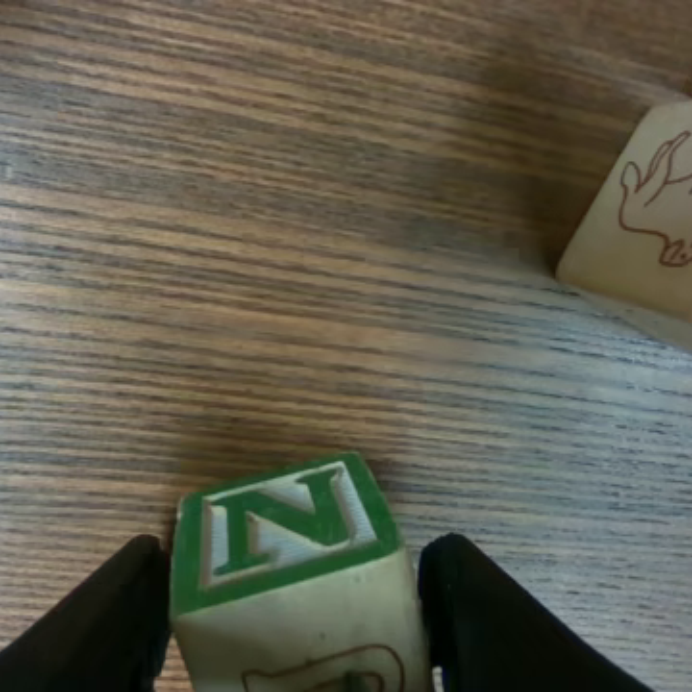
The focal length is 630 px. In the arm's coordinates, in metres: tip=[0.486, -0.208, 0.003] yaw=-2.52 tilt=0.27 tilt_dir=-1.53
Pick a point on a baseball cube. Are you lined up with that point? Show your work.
Baseball cube: at (293, 575)
Where the gripper would land: (301, 568)
Error right in the image: about -0.003 m
Error up in the image: about 0.012 m
Image right, in the arm's axes = (cos(yaw), sin(yaw)) = (cos(-2.52), sin(-2.52)) = (-0.813, -0.582)
Image up, in the arm's axes = (-sin(yaw), cos(yaw)) = (0.582, -0.813)
Move = error right * image right + error up * image up = -0.003 * (-0.813, -0.582) + 0.012 * (0.582, -0.813) = (0.009, -0.008) m
Target = tip + move = (0.486, -0.208) + (0.009, -0.008) = (0.495, -0.216) m
Length of the move = sqrt(0.009^2 + (-0.008)^2) = 0.012 m
Lined up (within 0.02 m)? 0.012 < 0.02, so yes
